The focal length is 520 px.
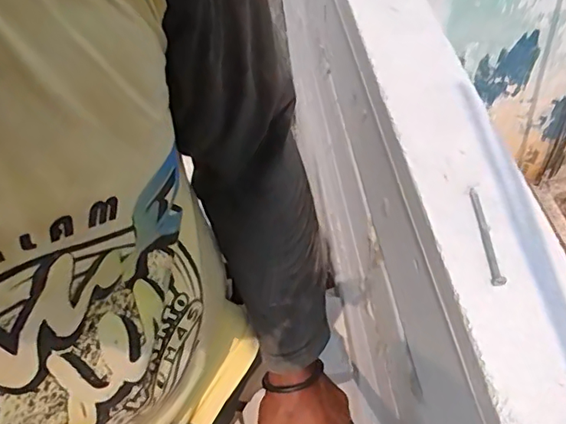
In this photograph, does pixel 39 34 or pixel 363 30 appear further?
pixel 363 30

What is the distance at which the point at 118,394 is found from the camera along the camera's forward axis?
30.6 cm

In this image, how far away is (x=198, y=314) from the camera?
370 millimetres

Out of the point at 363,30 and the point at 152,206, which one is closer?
the point at 152,206

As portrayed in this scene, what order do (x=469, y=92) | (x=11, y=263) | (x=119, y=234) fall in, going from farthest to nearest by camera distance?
1. (x=469, y=92)
2. (x=119, y=234)
3. (x=11, y=263)

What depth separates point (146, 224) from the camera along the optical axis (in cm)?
25.4

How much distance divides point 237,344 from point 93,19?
0.38m

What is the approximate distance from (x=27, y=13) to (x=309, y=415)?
41.9 centimetres

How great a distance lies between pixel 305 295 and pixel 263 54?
232mm

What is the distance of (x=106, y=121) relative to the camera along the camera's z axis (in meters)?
0.20

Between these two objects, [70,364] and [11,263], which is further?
[70,364]

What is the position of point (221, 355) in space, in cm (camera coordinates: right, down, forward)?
(-5.7, 13.6, 49.5)

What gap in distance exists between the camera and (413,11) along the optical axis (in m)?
0.47

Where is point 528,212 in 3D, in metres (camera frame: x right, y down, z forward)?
(0.157, 0.000, 0.324)

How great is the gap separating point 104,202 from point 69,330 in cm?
8.4

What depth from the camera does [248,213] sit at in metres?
0.40

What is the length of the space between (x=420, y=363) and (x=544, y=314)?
177 millimetres

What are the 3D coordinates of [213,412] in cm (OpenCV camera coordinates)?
(-6.7, 19.4, 50.8)

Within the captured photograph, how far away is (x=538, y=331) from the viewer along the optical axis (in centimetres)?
27.6

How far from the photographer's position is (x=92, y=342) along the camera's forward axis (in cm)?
27.9

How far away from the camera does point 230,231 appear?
1.447ft

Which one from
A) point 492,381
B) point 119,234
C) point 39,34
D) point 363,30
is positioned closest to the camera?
point 39,34

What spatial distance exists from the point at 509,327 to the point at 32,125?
0.817 ft
